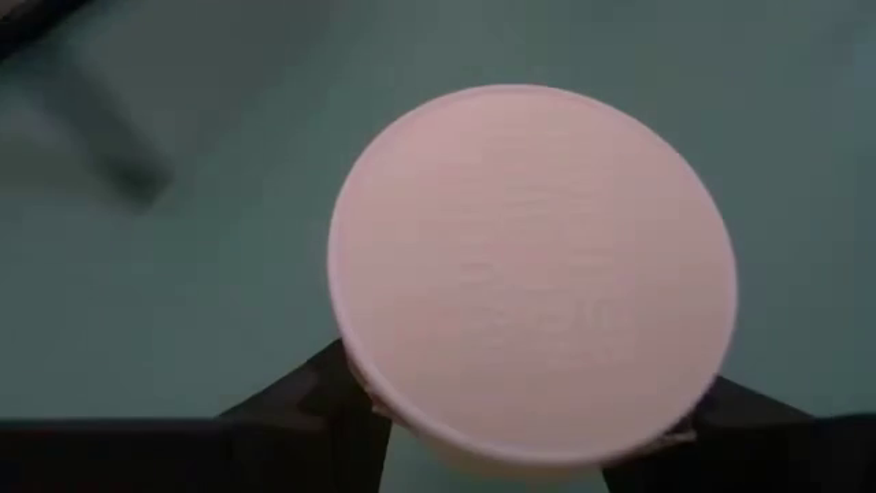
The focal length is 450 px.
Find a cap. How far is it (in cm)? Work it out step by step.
Pixel: (533, 267)
Edges: (329, 277), (735, 277)
Size in the image = 735 − 329 = 406 px
Actual size ≈ 5.3 cm
Depth = focal length × actual size / size in the image = 450 × 5.3 / 406 = 5.9 cm
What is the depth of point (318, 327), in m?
0.171
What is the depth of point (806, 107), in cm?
21.4
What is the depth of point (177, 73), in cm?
27.6
